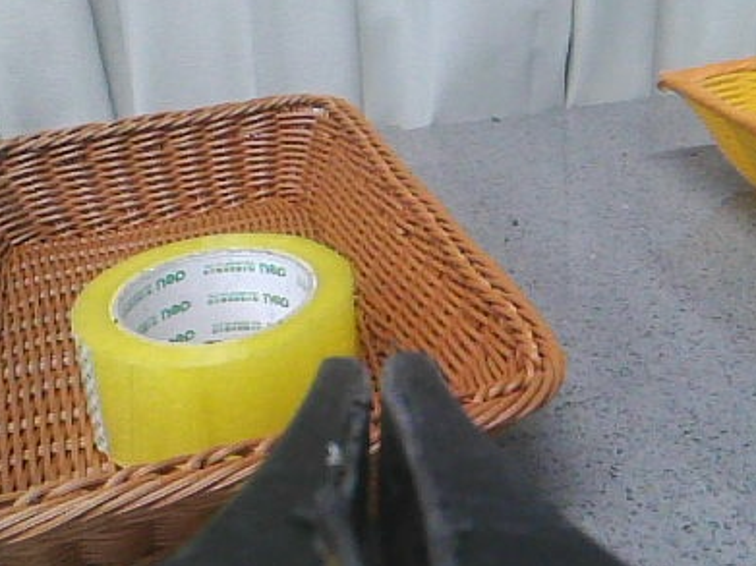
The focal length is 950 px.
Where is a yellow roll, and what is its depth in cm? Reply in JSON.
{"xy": [234, 367], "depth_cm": 33.0}
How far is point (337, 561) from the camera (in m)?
0.069
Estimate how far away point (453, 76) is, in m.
0.718
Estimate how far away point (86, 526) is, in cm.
27.2
